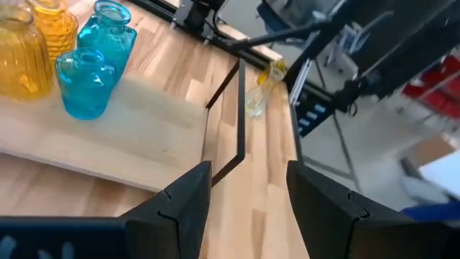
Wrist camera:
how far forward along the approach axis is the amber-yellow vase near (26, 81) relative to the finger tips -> The amber-yellow vase near (26, 81) is 204 mm ahead.
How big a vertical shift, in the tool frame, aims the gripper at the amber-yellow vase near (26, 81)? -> Move 14 mm up.
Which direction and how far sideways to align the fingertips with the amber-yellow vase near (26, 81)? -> 276 mm to the left or so.
